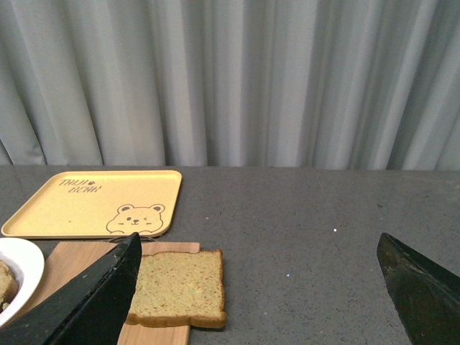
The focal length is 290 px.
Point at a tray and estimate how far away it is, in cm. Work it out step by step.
Position in the image: (79, 204)
Opposite edges: (23, 205), (175, 203)
Apparent span = √((175 - 23)² + (205 - 203)²) = 152 px
Real span ≈ 30.7 cm
Depth = focal length · real span / apparent span = 290 · 30.7 / 152 = 58.6 cm
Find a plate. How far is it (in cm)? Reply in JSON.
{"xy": [23, 256], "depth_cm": 42.3}
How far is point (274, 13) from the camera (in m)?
0.60
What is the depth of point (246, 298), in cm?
39.9
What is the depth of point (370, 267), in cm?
44.9
